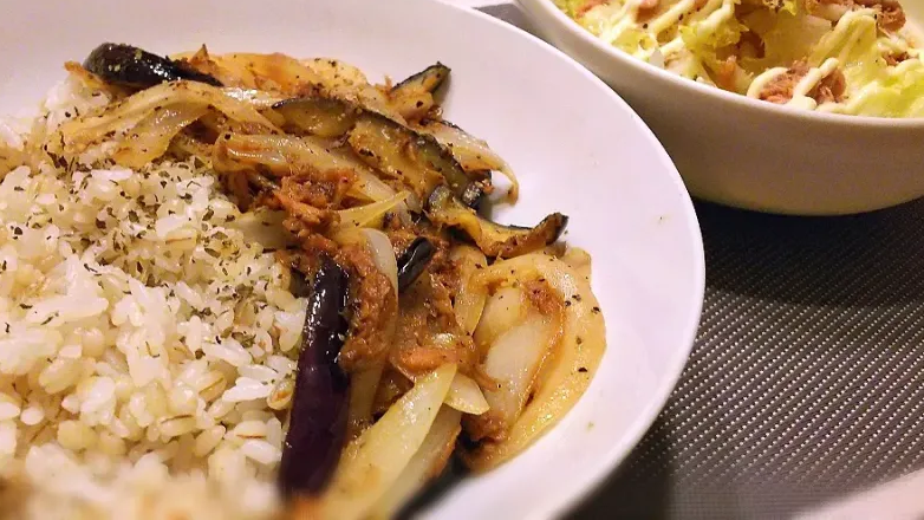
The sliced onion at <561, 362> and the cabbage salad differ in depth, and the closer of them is the sliced onion.
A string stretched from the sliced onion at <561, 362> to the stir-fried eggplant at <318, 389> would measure 5 centimetres.
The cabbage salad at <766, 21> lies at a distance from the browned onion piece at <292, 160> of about 13 centimetres.
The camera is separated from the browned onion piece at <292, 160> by 26 centimetres.
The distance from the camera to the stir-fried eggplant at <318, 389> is 21 centimetres.
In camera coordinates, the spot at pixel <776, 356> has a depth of 25 centimetres.
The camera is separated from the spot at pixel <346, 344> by 21 centimetres.
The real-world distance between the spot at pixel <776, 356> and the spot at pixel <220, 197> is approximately 14 centimetres.
